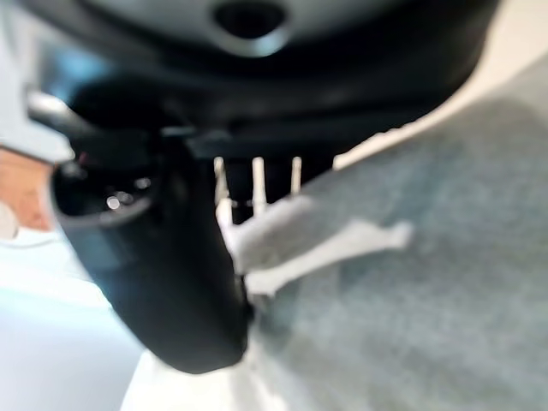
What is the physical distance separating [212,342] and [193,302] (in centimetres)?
2.0

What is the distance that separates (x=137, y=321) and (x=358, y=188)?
0.08 metres

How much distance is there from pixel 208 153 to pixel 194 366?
0.07m

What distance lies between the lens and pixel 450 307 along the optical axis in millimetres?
65

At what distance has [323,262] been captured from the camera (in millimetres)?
82

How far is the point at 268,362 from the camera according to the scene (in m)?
0.09

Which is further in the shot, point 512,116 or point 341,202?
point 341,202

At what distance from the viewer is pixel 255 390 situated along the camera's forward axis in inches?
4.01

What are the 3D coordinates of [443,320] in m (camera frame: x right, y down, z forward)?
(0.043, 0.027, 0.065)

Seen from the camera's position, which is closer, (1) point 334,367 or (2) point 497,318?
(2) point 497,318

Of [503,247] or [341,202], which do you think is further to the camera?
[341,202]

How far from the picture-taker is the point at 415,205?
0.08 m

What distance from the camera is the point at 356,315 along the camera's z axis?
0.254 ft

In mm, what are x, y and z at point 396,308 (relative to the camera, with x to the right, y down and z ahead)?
(35, 26, 72)

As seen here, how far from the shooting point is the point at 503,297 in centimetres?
6.0

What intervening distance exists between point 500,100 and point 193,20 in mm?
63

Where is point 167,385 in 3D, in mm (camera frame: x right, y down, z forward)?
(-54, 89, 134)

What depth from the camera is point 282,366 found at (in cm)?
9.0

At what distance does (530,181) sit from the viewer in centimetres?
6.5

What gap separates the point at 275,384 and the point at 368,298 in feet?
0.16

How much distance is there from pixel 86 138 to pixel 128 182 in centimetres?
1.2
